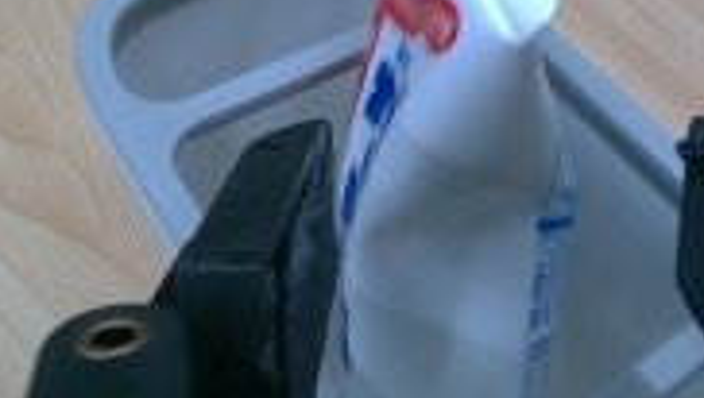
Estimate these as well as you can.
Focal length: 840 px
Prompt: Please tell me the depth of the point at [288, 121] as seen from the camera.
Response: It's roughly 15.2 centimeters from the lens.

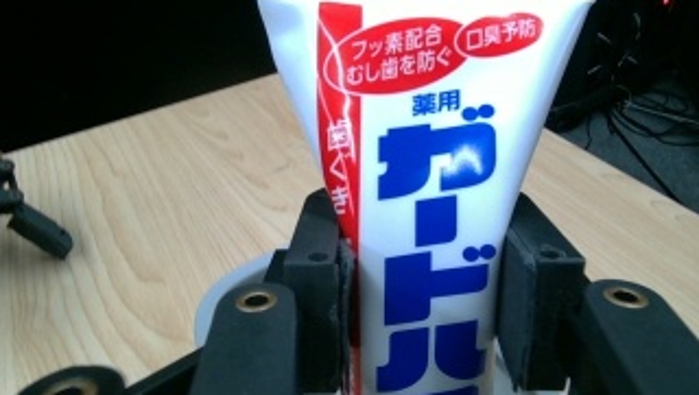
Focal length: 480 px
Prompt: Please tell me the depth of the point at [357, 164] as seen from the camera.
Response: It's roughly 7.6 centimeters from the lens.

